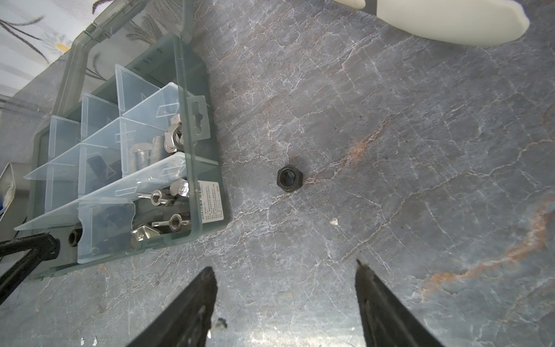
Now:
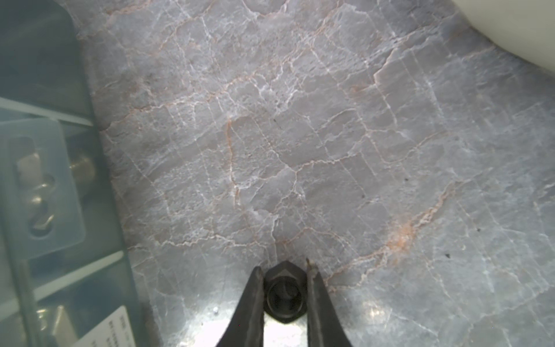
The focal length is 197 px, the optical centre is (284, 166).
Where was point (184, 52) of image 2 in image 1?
[249, 70]
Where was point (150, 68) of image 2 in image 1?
[234, 80]
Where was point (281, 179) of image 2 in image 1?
[292, 124]
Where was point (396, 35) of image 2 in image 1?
[354, 41]
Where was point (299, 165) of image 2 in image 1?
[301, 116]
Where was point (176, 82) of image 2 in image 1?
[245, 84]
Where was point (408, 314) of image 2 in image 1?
[362, 194]
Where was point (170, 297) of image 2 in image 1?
[237, 188]
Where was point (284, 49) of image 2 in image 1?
[296, 60]
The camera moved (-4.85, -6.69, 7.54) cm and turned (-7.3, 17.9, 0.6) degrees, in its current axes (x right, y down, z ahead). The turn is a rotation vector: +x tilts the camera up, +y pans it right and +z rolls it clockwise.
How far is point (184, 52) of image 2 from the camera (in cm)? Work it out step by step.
Same point in image 1: (249, 70)
Lens distortion: small, but non-square pixels can throw off triangulation
Depth by eye ≈ 10.4 cm
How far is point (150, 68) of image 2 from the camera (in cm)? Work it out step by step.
Same point in image 1: (234, 80)
Lens distortion: small, but non-square pixels can throw off triangulation
Depth by eye ≈ 10.6 cm
